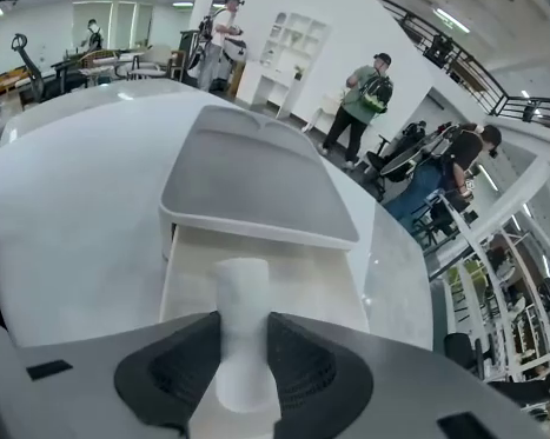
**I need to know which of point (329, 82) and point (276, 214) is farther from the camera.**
I think point (329, 82).

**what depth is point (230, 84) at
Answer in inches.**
I'd say 112.4 inches.

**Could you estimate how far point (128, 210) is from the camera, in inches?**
That's 6.9 inches.

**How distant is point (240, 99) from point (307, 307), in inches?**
roughly 147.1 inches

